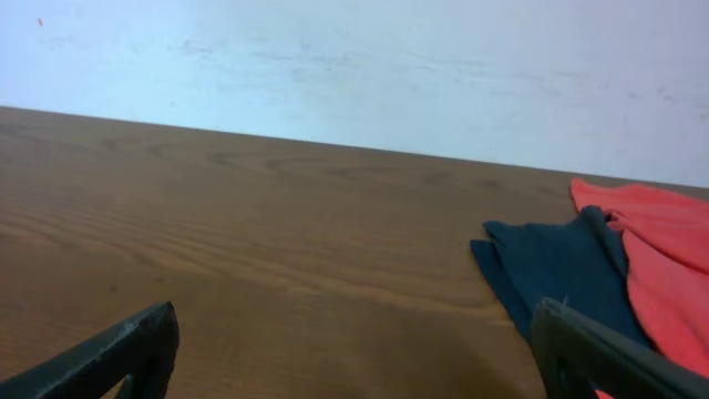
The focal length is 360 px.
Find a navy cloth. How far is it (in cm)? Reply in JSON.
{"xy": [559, 262], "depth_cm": 35.0}
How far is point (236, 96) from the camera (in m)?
0.606
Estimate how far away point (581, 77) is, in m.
0.499
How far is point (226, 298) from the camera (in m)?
0.316
